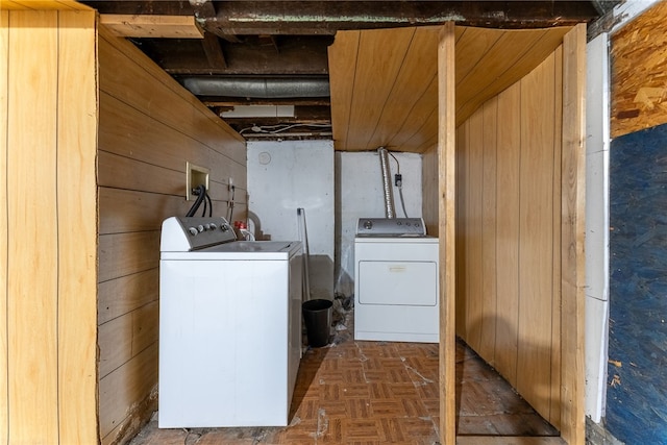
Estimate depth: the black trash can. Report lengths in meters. 3.03 m
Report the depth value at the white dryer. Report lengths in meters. 3.18 m
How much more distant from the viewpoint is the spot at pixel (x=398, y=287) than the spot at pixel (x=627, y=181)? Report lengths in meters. 1.48 m
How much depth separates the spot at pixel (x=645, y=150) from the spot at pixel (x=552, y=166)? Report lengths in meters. 0.43 m
